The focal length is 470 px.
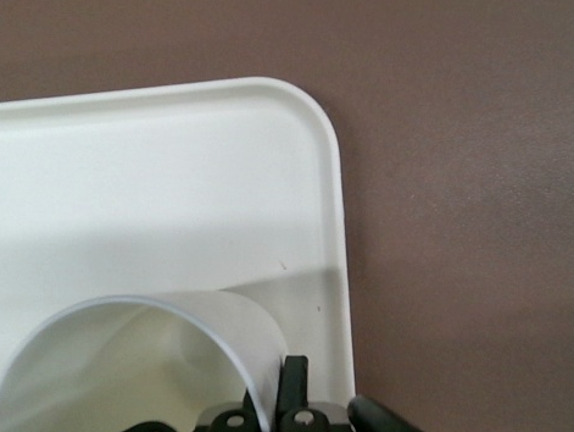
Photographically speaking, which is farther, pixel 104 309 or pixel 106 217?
pixel 106 217

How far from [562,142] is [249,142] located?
125 millimetres

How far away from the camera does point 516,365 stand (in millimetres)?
182

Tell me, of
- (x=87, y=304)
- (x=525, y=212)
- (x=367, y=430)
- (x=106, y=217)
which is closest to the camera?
(x=367, y=430)

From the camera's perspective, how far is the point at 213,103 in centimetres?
19.5

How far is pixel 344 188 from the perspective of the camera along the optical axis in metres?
0.191

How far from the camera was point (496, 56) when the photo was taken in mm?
183

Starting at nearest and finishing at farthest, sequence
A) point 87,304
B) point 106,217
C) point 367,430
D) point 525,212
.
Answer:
point 367,430
point 87,304
point 525,212
point 106,217

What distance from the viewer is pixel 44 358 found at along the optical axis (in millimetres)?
139

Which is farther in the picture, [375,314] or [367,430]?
[375,314]

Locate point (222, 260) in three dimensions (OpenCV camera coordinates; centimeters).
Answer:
(-2.6, 1.8, 19.6)

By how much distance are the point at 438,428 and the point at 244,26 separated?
18.3cm

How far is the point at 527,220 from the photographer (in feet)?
0.595

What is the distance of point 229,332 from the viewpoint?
130 millimetres

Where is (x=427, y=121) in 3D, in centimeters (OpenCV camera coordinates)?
(5.7, -3.8, 18.7)

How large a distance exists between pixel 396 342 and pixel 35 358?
4.99 inches

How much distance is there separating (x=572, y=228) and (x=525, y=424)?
0.079 m

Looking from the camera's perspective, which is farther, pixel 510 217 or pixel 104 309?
pixel 510 217

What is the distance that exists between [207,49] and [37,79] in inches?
3.06

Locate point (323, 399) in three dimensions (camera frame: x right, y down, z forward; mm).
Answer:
(15, 74, 189)

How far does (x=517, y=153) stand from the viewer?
0.182 m

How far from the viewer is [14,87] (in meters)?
0.212

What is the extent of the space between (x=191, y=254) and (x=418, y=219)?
3.70 inches
